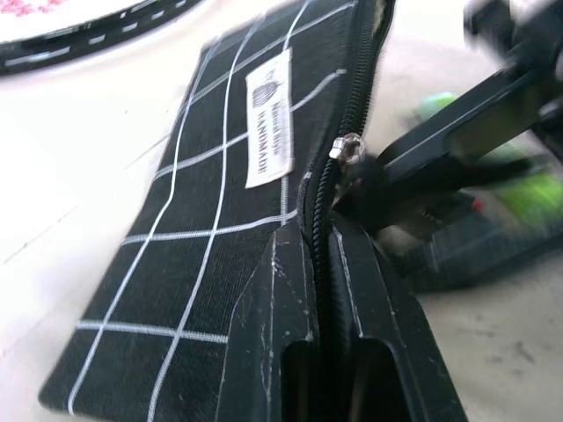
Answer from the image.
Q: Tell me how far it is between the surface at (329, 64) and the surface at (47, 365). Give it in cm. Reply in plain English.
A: The 3D distance between the surface at (329, 64) and the surface at (47, 365) comes to 15.9 cm.
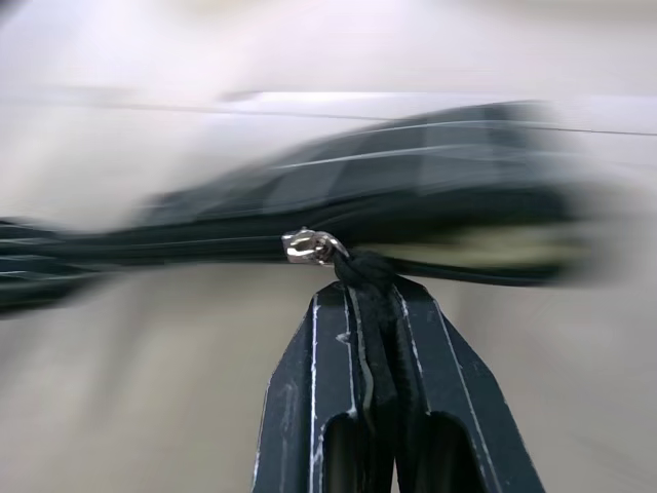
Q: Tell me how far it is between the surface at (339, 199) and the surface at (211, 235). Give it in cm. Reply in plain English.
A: The 3D distance between the surface at (339, 199) and the surface at (211, 235) comes to 3.5 cm.
